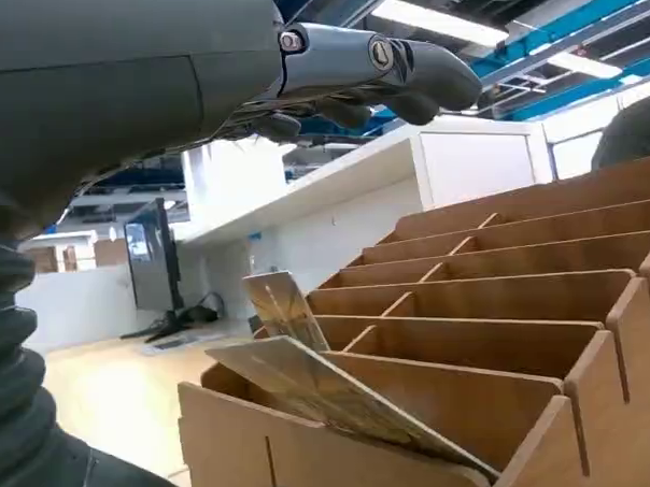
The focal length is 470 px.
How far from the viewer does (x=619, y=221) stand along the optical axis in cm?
18.0

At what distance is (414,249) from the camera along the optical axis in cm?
27.0

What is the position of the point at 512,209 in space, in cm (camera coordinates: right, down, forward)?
(10.0, -1.8, 24.3)

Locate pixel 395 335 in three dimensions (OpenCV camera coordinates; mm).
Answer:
(29, 37, 188)

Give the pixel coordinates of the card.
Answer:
[344,395]

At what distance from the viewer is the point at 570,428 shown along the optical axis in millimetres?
101

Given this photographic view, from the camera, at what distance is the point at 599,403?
108mm

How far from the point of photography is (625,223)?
0.178 meters

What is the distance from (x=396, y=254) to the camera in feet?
0.919

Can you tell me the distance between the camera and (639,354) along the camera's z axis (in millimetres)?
120

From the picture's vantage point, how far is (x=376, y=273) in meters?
0.265
